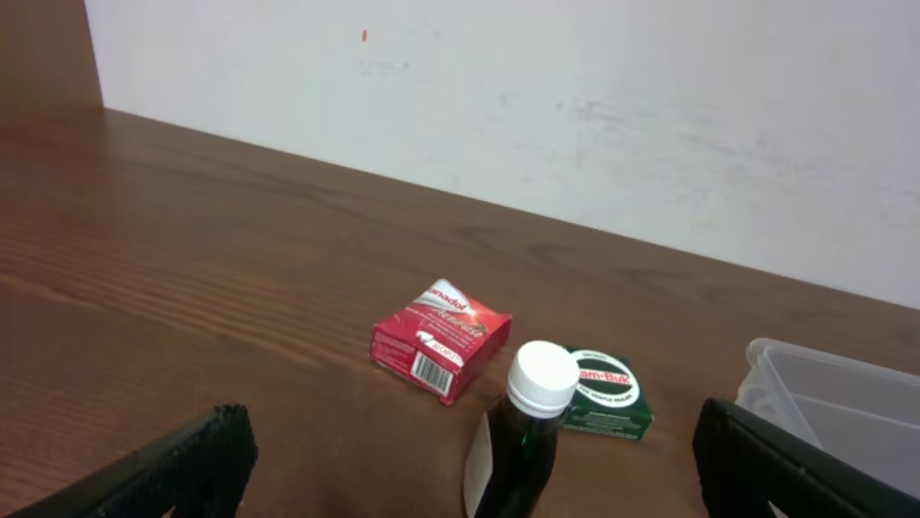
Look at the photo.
Exercise: find the lateral displacement from the fingertips to the bottle @ (x=525, y=433). Use cm.
2.8 centimetres right
Would the bottle @ (x=525, y=433) remain out ahead of the end effector after it moves 5.3 centimetres forward? Write 1 for yes and 0 for no.
1
Estimate the vertical offset, in the gripper frame, from the end-effector axis to the bottle @ (x=525, y=433). Use cm.
8.9 centimetres down
